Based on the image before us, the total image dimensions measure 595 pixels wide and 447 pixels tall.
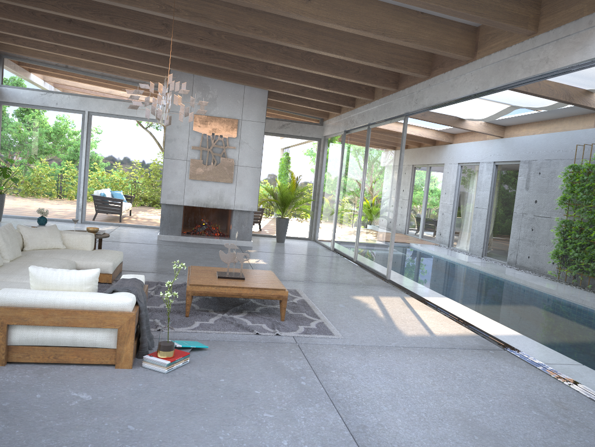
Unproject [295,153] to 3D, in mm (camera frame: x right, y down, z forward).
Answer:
(-53, -1818, 13377)

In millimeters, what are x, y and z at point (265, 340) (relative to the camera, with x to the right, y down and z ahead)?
(-293, 1078, 4766)

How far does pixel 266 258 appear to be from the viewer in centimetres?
971

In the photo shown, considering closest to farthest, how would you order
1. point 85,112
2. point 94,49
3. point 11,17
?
1. point 11,17
2. point 94,49
3. point 85,112

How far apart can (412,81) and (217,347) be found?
5.33 meters

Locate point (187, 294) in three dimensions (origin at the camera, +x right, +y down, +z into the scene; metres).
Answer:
(-1.11, 0.72, 5.20)

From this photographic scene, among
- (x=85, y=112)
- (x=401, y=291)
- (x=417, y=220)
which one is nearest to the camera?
(x=401, y=291)

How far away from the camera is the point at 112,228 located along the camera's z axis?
12043 millimetres

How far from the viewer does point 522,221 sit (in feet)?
38.9

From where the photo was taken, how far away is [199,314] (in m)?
5.37

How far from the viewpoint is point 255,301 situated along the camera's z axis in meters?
6.17

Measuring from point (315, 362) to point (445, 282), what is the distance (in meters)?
5.67

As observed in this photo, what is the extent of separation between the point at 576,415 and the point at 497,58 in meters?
3.74

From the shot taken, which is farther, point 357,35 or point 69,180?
point 69,180

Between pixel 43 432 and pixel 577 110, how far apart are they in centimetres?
1057

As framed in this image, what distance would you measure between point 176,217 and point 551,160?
26.6 ft

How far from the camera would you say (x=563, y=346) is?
5.78 metres

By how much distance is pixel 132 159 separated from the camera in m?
12.6

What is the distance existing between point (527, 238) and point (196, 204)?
24.3 ft

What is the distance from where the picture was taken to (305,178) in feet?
44.3

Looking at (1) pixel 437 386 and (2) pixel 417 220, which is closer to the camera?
(1) pixel 437 386

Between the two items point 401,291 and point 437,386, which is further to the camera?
point 401,291

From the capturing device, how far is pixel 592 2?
14.2 ft
